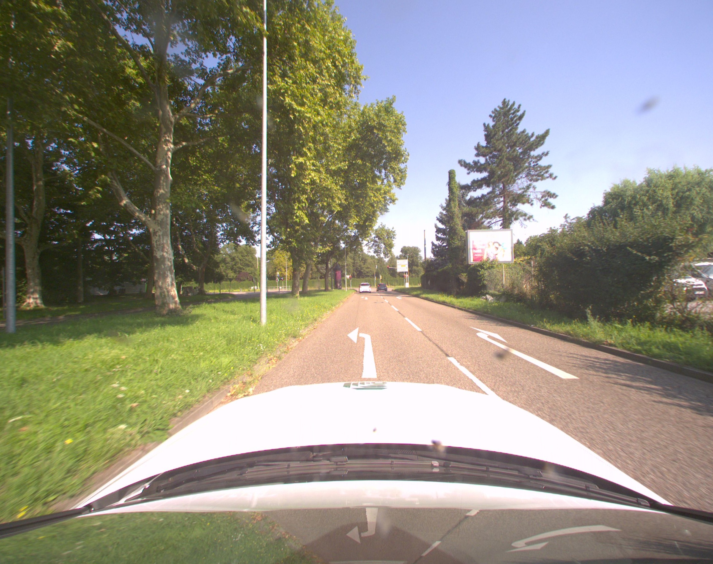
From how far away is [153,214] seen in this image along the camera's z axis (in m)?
10.8

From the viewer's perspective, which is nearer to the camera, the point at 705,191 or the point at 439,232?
the point at 705,191

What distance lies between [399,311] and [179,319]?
29.9 ft

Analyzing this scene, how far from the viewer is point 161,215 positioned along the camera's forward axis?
10.8m

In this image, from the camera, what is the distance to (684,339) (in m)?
4.85

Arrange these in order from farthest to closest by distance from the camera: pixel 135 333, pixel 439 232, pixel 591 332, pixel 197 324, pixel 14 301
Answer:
pixel 439 232, pixel 14 301, pixel 197 324, pixel 591 332, pixel 135 333

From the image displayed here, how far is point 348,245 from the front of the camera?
47.7 metres

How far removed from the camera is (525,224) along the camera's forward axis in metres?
27.1

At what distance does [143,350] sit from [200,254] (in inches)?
1520

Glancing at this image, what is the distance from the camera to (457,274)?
23.3m

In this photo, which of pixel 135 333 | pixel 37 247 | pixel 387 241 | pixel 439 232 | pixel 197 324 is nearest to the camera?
pixel 135 333

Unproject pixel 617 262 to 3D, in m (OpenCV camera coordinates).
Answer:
(6.98, -0.49, 7.28)

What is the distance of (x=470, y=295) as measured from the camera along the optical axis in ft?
68.2

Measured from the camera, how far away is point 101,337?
5893 millimetres

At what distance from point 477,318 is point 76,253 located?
3563 centimetres

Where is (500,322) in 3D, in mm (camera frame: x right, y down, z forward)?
(5007, 1489, 9622)

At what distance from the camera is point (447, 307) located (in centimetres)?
1510

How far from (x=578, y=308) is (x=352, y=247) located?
128 feet

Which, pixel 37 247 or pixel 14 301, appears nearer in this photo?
pixel 14 301

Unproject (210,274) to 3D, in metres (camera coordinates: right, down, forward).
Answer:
(-24.85, -1.03, 44.00)

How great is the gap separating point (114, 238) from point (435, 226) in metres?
42.0

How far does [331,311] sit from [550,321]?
924cm

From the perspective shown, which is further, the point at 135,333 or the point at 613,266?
the point at 613,266
